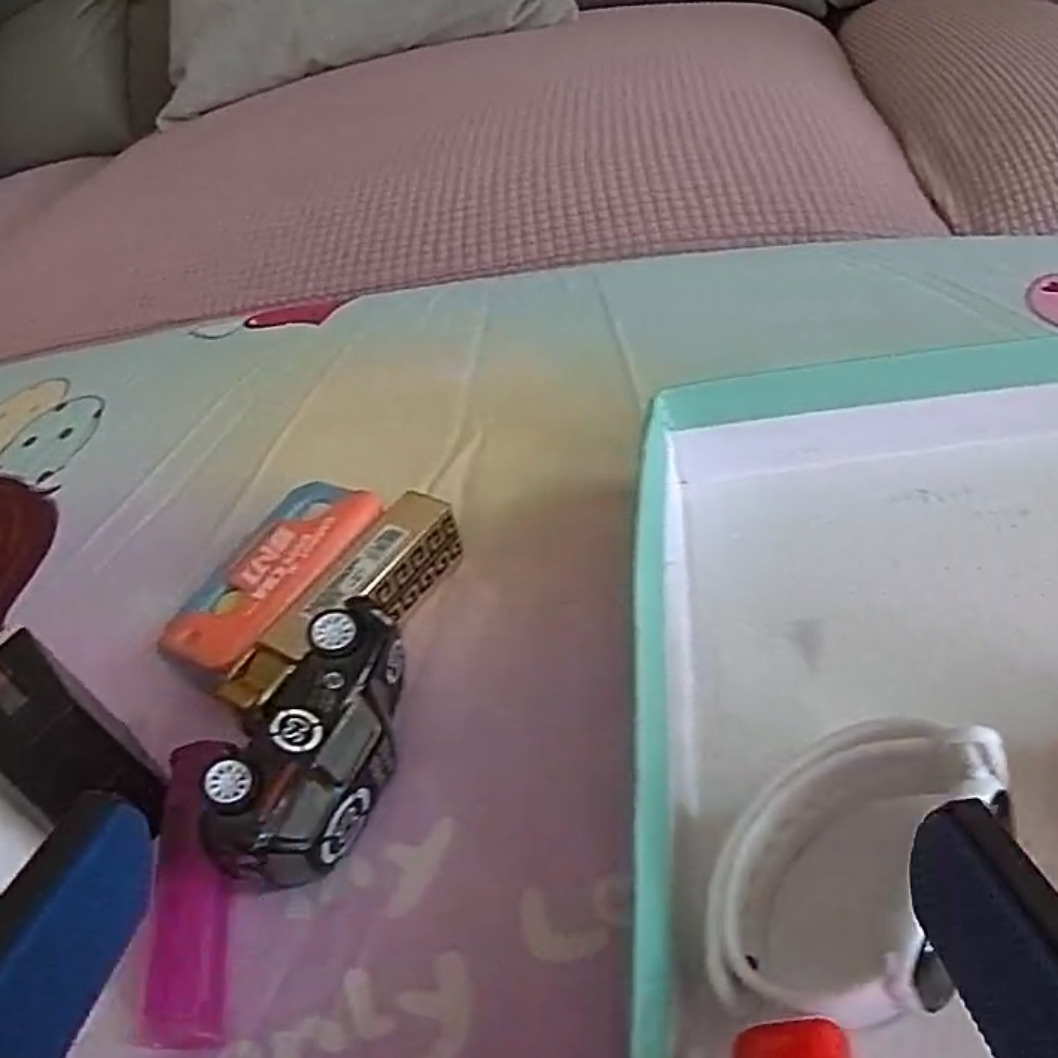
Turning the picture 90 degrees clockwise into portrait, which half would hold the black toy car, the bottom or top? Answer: Top
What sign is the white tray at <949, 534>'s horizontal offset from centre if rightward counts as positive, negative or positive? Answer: Positive
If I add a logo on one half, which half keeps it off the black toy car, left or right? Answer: Right
